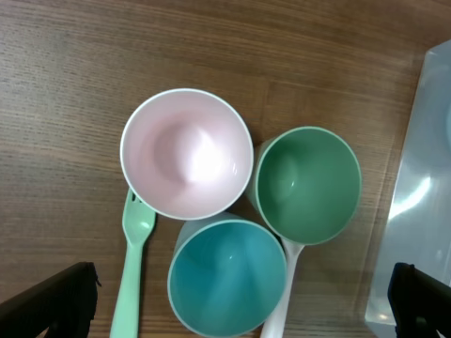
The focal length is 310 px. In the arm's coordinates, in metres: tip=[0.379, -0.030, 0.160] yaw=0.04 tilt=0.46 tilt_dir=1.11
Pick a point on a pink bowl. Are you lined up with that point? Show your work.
Pink bowl: pixel (186, 145)
Where the gripper would land: (208, 217)
Error right in the image ≈ -0.009 m
Error up in the image ≈ 0.044 m
Image right, in the arm's axes = (cos(yaw), sin(yaw)) = (cos(0.04), sin(0.04)) = (0.999, 0.040)
Image up, in the arm's axes = (-sin(yaw), cos(yaw)) = (-0.040, 0.999)
Move = error right × image right + error up × image up = -0.009 × (0.999, 0.040) + 0.044 × (-0.040, 0.999) = (-0.011, 0.044) m
New position = tip + move = (0.379, -0.030) + (-0.011, 0.044) = (0.368, 0.014) m
Distance to move = √((-0.011)² + 0.044²) = 0.045 m
Lined up (within 0.02 m)? 0.045 ≥ 0.02, so no
